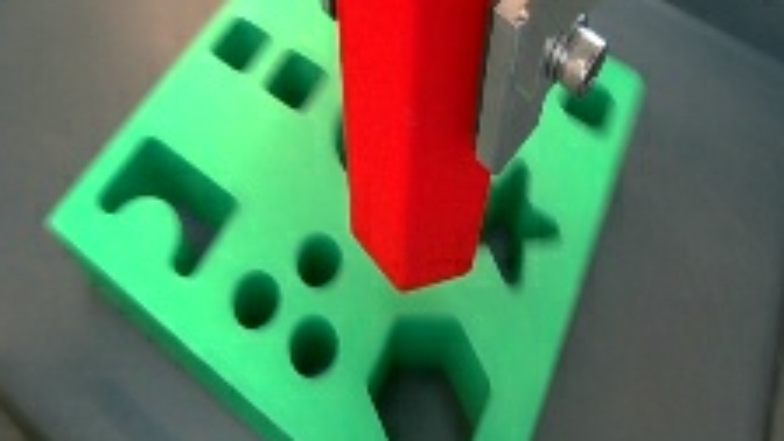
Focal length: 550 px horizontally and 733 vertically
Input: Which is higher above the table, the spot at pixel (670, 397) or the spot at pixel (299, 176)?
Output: the spot at pixel (299, 176)
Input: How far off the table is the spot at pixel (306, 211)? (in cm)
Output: around 5.0 centimetres
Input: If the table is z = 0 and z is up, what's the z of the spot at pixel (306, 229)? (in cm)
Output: around 5.0 centimetres
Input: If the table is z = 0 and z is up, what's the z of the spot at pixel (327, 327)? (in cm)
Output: around 4.7 centimetres
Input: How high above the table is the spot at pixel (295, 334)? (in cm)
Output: around 4.6 centimetres
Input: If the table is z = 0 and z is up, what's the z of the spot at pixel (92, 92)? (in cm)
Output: around 0.0 centimetres
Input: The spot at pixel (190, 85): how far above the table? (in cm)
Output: around 5.0 centimetres
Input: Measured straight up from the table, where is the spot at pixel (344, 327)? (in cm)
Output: around 5.0 centimetres
